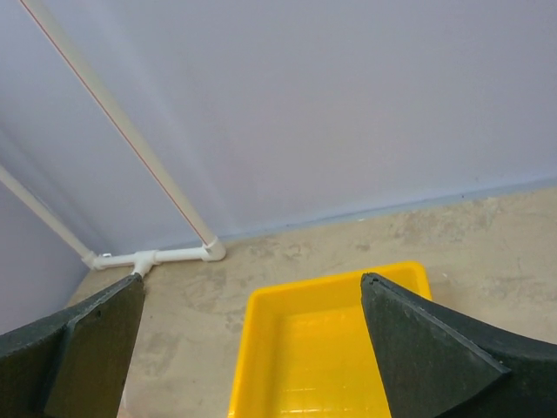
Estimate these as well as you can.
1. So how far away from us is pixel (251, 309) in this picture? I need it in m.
0.541 meters.
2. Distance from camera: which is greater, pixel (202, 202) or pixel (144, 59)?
Pixel (202, 202).
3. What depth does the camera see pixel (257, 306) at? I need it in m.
0.549 meters.
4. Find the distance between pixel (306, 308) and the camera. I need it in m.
0.557 meters.
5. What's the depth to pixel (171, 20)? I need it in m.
0.552 meters.
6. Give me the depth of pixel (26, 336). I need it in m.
0.077 meters.
